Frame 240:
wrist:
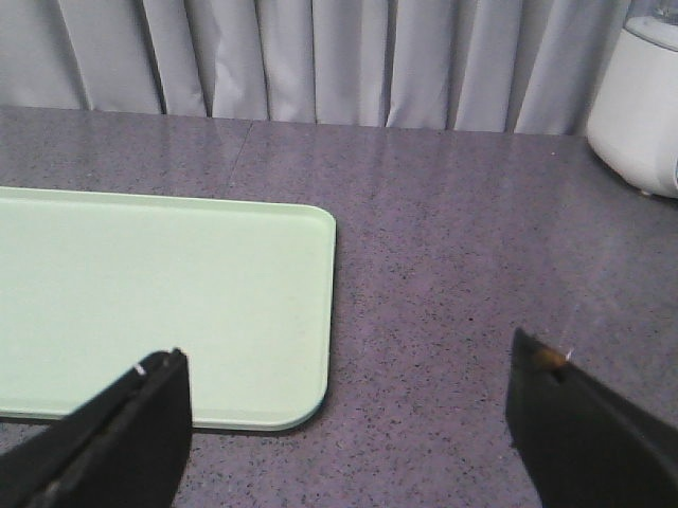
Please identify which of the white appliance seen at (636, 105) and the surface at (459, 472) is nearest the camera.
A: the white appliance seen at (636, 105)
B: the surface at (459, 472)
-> B
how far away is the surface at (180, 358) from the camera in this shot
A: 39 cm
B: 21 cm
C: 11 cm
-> C
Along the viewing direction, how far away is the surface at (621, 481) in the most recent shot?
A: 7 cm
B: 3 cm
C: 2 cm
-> A
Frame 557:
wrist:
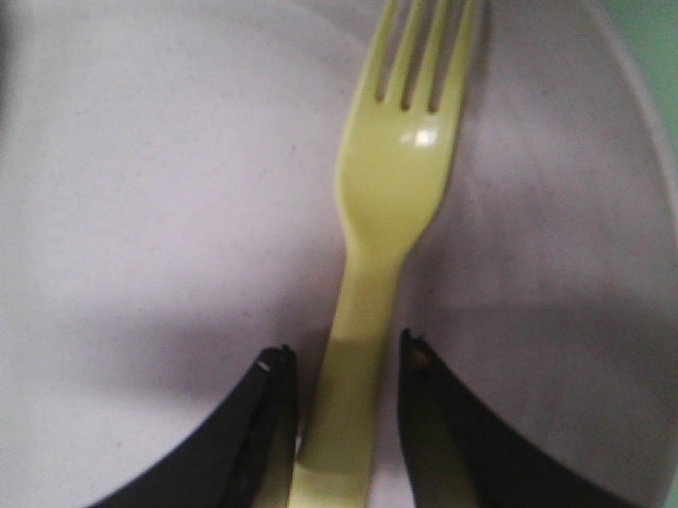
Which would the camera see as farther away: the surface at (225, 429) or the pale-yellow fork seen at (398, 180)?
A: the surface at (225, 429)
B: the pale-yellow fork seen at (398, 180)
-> B
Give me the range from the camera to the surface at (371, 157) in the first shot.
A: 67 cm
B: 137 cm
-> A
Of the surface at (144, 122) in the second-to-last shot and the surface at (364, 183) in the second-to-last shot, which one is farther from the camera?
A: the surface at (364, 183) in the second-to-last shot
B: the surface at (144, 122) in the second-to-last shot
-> B
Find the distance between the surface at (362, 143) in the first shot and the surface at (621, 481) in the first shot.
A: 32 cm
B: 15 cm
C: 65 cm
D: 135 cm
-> C
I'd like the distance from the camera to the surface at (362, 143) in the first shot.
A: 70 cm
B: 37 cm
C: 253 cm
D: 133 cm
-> A
